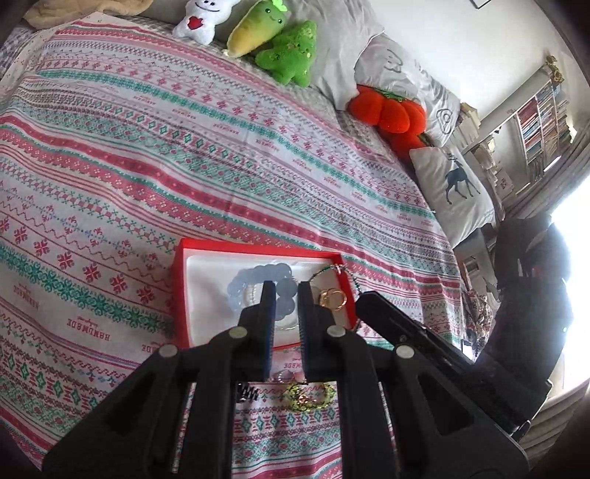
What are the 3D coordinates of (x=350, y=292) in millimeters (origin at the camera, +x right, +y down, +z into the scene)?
(72, 66, 236)

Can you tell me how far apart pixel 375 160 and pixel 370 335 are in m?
0.381

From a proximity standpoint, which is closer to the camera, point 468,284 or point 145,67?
point 145,67

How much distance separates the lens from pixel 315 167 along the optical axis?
0.392 meters

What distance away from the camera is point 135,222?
18.4 cm

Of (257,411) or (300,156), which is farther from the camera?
(300,156)

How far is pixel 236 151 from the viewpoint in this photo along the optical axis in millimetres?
290

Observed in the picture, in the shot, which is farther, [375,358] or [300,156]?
[300,156]

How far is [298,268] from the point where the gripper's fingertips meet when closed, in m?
0.105

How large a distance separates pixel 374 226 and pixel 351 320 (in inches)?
10.19

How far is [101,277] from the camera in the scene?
0.142m

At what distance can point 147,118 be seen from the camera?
0.726ft

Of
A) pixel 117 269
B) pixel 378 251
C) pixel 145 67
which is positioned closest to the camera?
pixel 117 269

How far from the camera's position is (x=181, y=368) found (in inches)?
2.38

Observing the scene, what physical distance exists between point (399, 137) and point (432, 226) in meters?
0.423

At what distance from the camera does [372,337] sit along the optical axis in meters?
0.296

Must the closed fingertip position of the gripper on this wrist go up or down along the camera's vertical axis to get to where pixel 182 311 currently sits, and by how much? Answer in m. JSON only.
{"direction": "down", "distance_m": 0.022}

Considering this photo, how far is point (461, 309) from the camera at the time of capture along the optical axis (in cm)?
42.8

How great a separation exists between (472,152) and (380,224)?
128.5 cm

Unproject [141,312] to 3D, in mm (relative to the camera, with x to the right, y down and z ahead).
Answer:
(-123, 69, 157)

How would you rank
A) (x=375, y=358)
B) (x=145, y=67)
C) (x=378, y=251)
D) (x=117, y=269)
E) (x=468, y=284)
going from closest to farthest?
(x=375, y=358) → (x=117, y=269) → (x=145, y=67) → (x=378, y=251) → (x=468, y=284)

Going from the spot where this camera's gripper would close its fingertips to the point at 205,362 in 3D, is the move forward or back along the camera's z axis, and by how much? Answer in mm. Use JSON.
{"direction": "back", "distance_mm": 69}

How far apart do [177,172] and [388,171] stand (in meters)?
0.451

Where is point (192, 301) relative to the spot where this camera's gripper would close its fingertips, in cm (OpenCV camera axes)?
(-7.1, 1.8, 2.7)

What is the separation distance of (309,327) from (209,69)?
16.51 inches

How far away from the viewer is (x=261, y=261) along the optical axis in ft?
0.692

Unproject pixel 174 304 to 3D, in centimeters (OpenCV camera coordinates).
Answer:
(-9.6, 6.2, 17.3)
